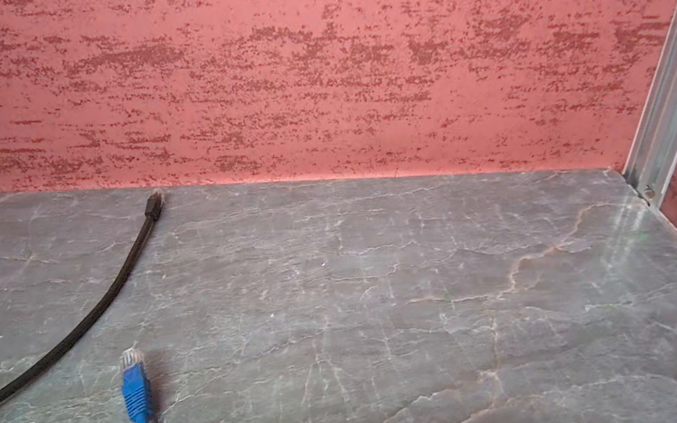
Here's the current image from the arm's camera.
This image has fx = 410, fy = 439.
Question: Let me know the depth of pixel <292, 399>. Answer in mm.
Answer: That's 237 mm.

Question: Checking: how far is pixel <644, 19> from pixel <61, 31> (mm)?
Answer: Just about 564 mm.

Question: Looking at this photo, what's the depth of pixel <47, 8> (mm)?
Answer: Its depth is about 440 mm.

